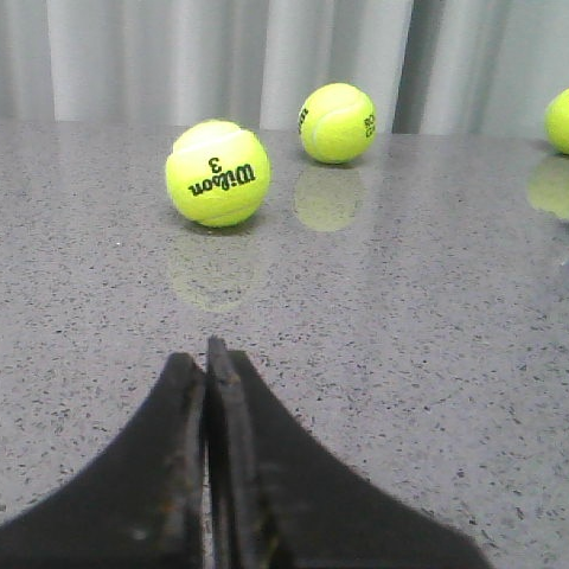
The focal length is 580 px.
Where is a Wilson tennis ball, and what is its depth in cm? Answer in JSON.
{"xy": [564, 109], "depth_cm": 54.0}
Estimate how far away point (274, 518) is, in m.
0.065
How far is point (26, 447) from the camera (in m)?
0.203
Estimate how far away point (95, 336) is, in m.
0.265
